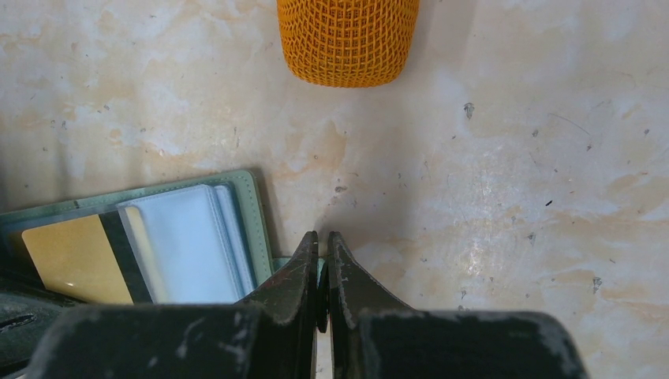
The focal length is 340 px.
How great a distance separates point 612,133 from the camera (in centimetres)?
12.2

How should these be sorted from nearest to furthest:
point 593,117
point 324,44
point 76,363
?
point 76,363, point 324,44, point 593,117

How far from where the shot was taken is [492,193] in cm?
13.4

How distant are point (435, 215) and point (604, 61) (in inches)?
3.15

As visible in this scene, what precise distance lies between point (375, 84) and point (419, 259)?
0.075m

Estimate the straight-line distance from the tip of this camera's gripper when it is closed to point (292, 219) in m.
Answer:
0.018

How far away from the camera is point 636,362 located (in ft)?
0.441

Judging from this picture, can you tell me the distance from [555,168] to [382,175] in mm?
65

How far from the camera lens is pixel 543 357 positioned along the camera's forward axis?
31 millimetres

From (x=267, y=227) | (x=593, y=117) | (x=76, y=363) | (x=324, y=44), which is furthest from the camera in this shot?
(x=267, y=227)

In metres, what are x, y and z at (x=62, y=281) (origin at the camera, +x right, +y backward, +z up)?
(-0.134, -0.165, -0.044)

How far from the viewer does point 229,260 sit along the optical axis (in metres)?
0.155

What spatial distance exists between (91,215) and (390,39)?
6.15 inches

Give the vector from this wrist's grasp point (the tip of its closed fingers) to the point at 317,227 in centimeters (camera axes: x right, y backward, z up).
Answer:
(-0.4, -0.3, 0.4)

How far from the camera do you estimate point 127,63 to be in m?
0.157

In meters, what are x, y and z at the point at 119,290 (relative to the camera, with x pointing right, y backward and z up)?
(-0.107, -0.169, -0.049)

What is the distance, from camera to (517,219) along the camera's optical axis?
0.134m

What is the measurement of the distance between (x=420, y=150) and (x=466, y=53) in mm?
39

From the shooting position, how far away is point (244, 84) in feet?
0.483

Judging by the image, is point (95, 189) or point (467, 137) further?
point (95, 189)

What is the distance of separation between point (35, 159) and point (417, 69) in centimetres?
19.9

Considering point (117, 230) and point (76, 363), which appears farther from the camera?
point (117, 230)

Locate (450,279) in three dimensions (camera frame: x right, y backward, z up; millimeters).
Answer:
(49, -144, -37)

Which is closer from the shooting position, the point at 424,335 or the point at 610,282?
the point at 424,335

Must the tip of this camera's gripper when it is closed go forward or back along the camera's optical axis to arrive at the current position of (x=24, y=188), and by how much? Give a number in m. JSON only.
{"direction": "forward", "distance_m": 0.036}

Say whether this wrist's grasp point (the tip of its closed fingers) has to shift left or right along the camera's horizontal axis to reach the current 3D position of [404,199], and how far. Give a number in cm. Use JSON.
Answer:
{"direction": "right", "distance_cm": 3.3}

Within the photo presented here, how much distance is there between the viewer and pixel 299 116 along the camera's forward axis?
5.69 inches
